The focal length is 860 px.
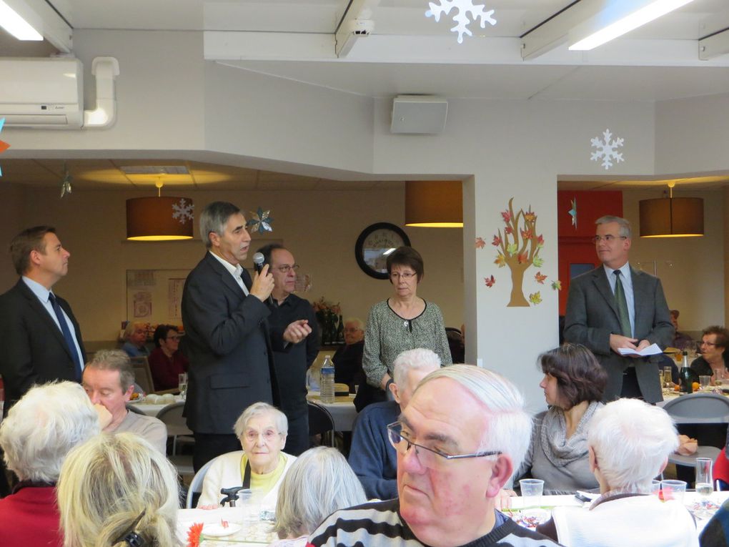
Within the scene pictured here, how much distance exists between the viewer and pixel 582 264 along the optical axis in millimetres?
10305

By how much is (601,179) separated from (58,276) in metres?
3.92

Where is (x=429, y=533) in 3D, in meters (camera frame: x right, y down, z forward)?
(0.11, 0.44, 1.45)

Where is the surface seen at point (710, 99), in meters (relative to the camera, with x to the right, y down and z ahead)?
(2.44, -1.23, 6.05)

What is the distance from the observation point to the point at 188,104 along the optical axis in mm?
4938

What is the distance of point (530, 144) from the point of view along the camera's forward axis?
6.12m

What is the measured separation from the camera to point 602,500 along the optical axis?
234 cm

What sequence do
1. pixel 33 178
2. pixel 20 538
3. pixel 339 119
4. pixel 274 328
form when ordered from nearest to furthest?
1. pixel 20 538
2. pixel 274 328
3. pixel 339 119
4. pixel 33 178

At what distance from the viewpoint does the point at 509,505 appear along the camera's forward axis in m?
3.14

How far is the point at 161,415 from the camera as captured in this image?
18.1 ft

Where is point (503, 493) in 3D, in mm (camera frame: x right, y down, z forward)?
(505, 800, 3111)

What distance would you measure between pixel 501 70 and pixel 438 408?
4.18m

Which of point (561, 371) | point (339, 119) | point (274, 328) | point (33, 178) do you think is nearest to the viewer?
point (561, 371)

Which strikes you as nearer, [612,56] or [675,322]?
[612,56]

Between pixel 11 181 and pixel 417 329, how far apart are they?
23.7ft

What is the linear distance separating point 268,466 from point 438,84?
10.1 feet

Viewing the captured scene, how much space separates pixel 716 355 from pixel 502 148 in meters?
2.71

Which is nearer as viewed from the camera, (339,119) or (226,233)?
(226,233)

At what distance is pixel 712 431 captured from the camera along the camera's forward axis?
616 centimetres

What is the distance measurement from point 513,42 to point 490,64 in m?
0.18

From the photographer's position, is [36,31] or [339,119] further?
[339,119]

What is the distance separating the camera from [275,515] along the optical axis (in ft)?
8.98

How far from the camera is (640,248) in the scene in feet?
38.8
